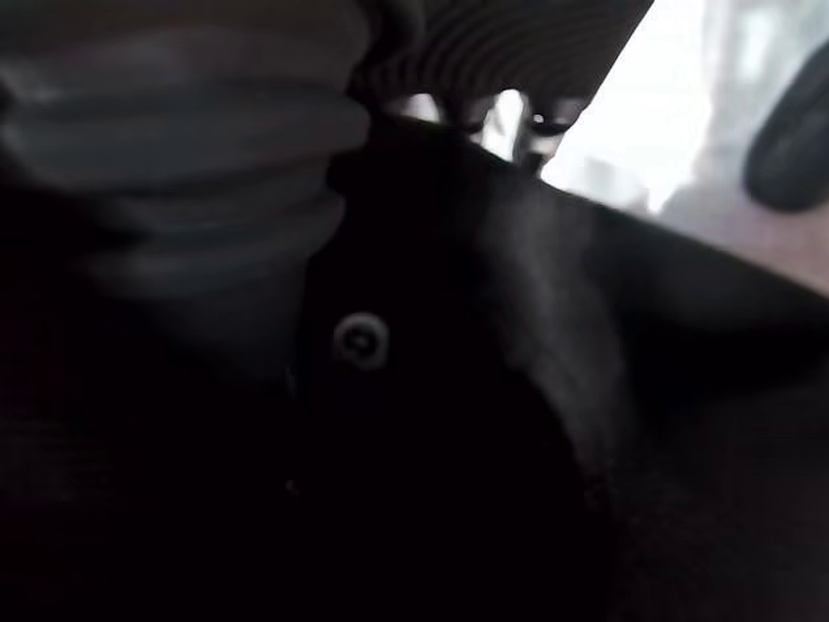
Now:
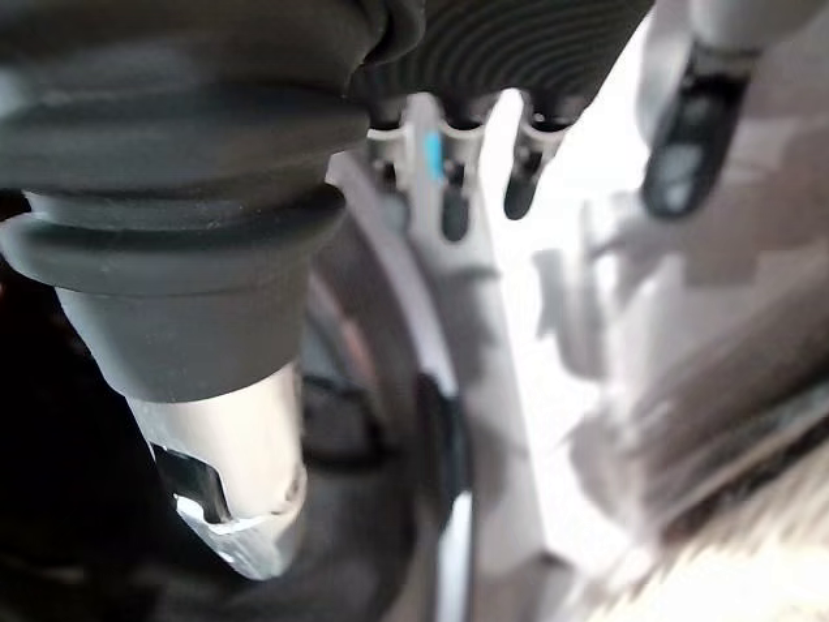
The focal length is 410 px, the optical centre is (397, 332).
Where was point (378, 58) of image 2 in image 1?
on the gripper
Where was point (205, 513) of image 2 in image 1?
moved
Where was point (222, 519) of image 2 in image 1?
moved
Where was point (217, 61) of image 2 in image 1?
on the gripper
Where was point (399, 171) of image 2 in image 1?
moved
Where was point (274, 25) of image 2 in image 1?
on the gripper
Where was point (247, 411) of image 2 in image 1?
moved
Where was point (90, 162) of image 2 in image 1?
on the gripper
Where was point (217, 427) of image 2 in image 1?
moved
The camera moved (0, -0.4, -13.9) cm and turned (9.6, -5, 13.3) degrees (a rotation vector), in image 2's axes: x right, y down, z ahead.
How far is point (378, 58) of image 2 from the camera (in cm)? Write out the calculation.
In image 1: it moves with the camera, so can't triangulate
Depth ≈ 7.2 cm
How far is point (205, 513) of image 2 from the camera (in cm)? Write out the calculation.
In image 1: it moved, so can't triangulate
Depth ≈ 8.8 cm
